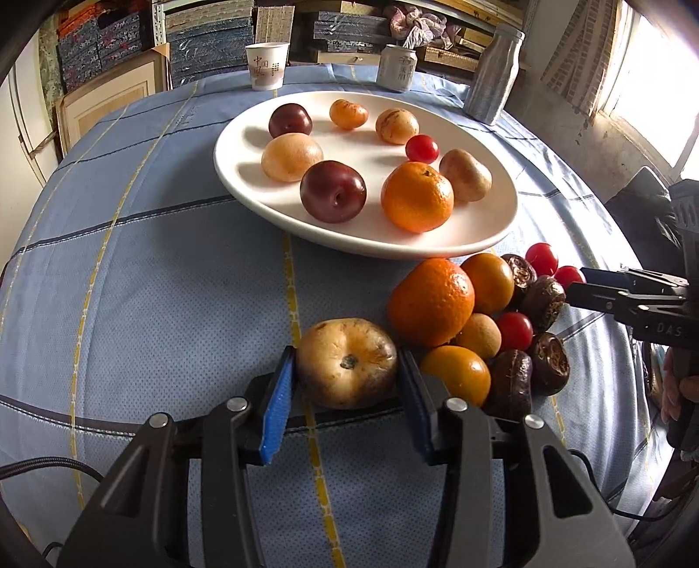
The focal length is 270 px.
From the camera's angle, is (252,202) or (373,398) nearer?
(373,398)

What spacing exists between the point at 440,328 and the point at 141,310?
17.1cm

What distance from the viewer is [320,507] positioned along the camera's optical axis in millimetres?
94

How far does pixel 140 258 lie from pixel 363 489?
20.0 cm

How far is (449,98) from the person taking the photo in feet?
1.408

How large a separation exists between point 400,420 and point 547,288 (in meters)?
0.121

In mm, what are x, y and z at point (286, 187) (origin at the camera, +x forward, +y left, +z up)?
(184, 43, 74)

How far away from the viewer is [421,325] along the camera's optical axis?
0.117 metres

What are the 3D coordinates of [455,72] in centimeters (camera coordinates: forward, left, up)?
(96.9, -56.7, 112.2)

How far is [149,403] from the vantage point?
4.18 inches

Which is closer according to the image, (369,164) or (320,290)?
(320,290)

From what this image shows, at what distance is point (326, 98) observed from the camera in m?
0.251

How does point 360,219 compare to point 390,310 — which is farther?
point 360,219

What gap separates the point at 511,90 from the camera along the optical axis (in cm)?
110.9

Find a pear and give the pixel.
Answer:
[347,363]

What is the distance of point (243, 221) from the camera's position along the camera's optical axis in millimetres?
176

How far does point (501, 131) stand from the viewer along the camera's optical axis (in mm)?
374

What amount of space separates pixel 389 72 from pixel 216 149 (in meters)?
0.380
